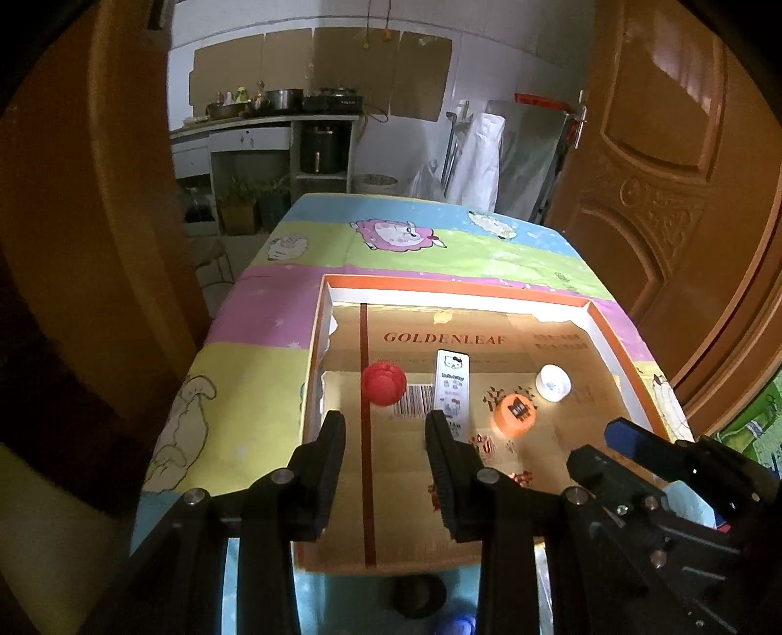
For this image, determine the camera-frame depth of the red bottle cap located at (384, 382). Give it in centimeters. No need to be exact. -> 20 centimeters
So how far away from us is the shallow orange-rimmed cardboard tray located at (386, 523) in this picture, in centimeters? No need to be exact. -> 15 centimeters
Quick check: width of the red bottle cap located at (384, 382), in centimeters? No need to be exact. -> 3 centimeters
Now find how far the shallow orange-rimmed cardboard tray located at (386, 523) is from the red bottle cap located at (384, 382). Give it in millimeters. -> 93 millimeters
